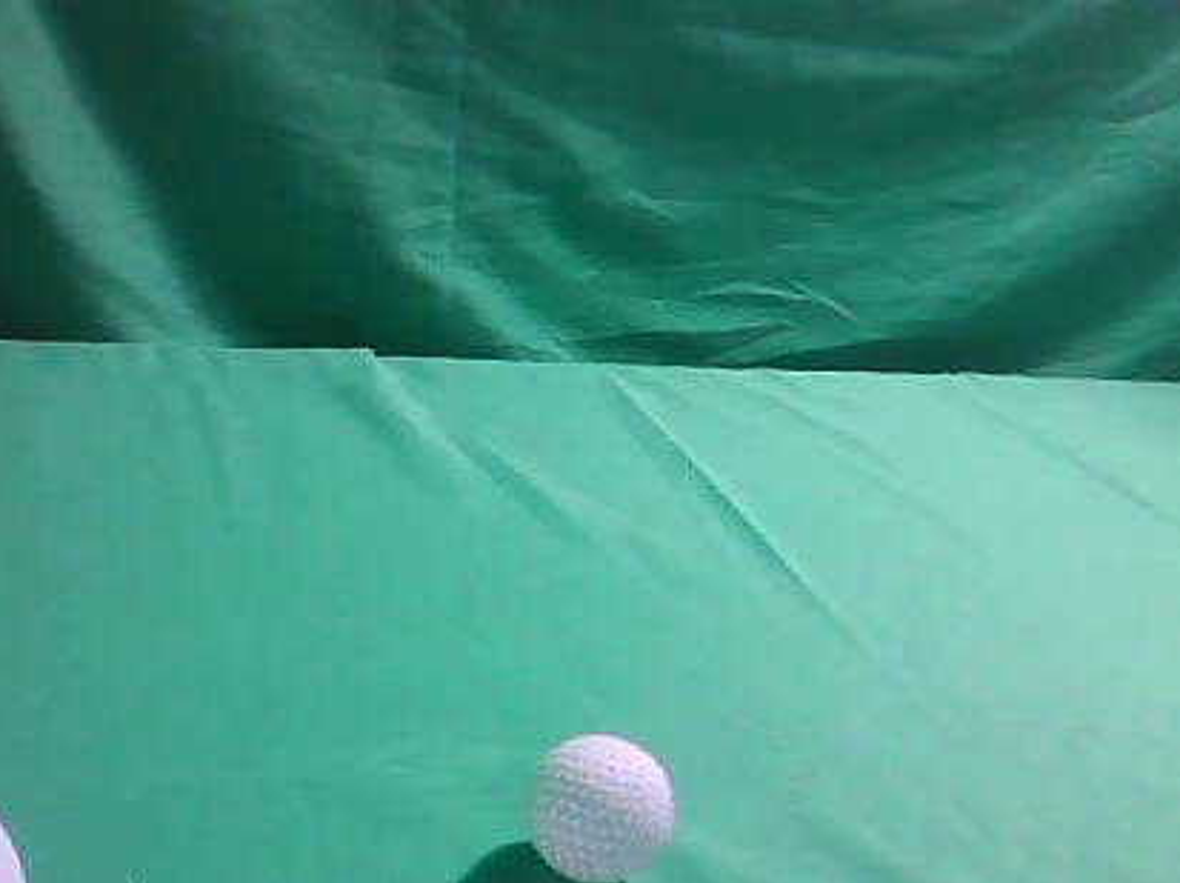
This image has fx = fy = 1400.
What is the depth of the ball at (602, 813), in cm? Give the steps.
Actual size ≈ 3.9 cm
Opposite edges: (602, 735), (602, 881)
Size in the image = 881 − 735 = 146 px
Depth = focal length × actual size ÷ size in the image = 1400 × 3.9 ÷ 146 = 37.4 cm
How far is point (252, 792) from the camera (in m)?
0.404
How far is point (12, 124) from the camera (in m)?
0.670
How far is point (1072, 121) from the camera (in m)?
0.802
